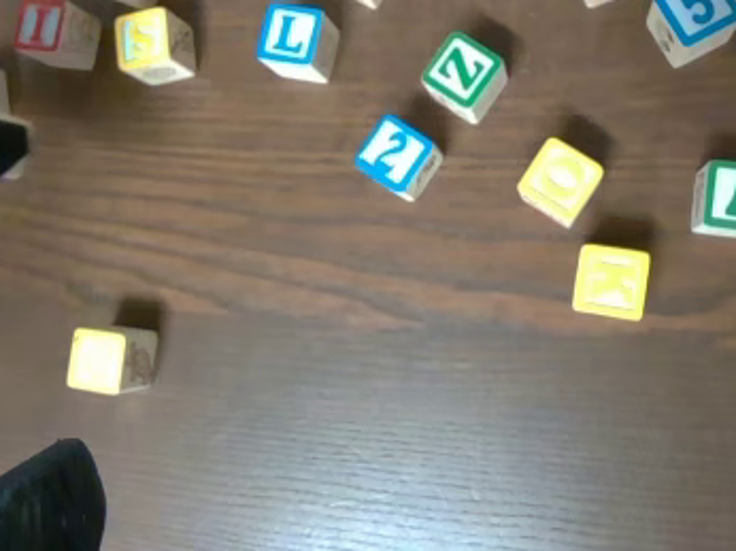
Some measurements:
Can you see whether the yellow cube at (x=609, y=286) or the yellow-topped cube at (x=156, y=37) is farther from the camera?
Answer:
The yellow-topped cube is the farther one.
